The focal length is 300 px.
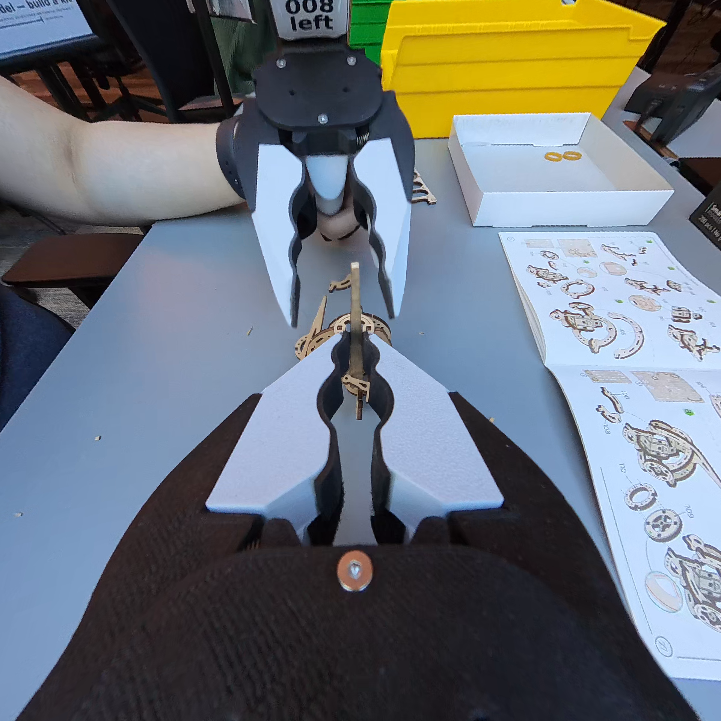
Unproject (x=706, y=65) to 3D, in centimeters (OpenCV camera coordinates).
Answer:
(275.2, -235.1, 240.8)

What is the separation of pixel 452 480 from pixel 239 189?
0.31m

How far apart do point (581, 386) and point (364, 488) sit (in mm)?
148

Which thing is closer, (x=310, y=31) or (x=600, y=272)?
(x=310, y=31)

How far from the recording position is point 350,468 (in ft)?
0.57

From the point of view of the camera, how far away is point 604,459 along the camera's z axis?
0.16 metres

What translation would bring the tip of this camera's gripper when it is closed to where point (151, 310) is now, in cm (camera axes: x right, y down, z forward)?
(-16.9, -2.8, 9.3)

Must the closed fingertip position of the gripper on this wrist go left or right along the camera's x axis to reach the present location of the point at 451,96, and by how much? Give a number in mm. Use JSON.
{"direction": "right", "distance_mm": 115}

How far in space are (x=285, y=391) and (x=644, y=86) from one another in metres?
0.68

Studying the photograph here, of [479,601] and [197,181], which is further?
[197,181]

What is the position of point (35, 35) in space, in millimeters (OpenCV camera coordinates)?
(-542, -542, 505)

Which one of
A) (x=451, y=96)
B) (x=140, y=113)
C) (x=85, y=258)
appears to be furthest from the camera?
(x=140, y=113)

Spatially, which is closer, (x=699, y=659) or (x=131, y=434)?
(x=699, y=659)

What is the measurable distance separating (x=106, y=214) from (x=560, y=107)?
0.55m

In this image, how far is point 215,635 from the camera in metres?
0.04

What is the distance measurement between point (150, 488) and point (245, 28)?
1.02m

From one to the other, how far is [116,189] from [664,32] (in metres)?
3.17

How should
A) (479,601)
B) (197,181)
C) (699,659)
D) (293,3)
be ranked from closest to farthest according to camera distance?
(479,601)
(699,659)
(293,3)
(197,181)

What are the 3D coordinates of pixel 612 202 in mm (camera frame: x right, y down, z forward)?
(229, -144, 275)

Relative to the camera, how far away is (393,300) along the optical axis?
0.17 metres

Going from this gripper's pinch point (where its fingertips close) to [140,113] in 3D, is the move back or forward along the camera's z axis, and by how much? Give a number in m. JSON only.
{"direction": "forward", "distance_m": 2.133}

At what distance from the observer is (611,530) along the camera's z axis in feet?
0.49

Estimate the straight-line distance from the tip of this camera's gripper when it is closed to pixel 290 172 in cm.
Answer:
9.9

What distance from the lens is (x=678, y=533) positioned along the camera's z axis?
0.15 m

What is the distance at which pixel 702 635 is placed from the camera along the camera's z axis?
0.13 metres

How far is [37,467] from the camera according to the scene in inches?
6.97

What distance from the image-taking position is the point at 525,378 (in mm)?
203
